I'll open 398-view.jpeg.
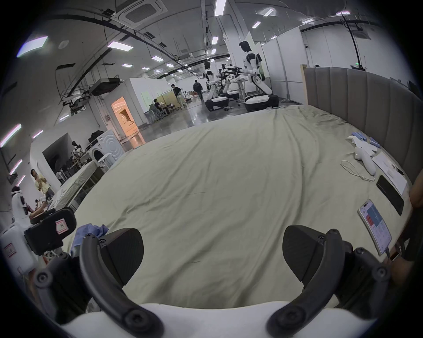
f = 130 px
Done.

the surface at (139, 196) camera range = 0.5 meters
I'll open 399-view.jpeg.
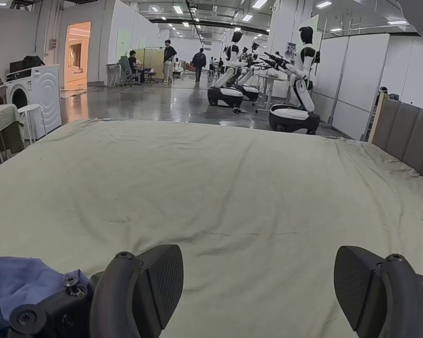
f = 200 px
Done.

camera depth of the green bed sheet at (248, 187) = 0.5 meters
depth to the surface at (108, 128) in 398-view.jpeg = 5.6 meters
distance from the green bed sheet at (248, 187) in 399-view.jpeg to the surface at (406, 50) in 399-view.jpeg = 8.3 meters
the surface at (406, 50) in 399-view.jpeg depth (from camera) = 3.8 meters
